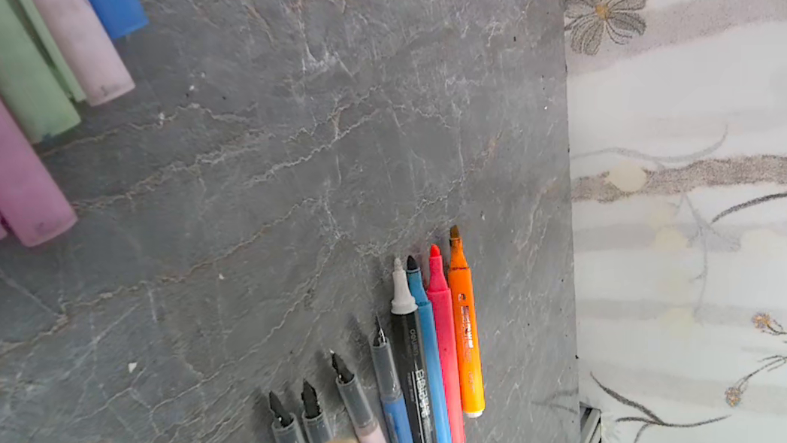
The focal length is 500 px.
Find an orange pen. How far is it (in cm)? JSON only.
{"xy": [461, 281], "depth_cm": 32.2}
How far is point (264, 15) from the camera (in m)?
0.197
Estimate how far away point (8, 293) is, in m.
0.126
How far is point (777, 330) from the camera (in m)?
0.608
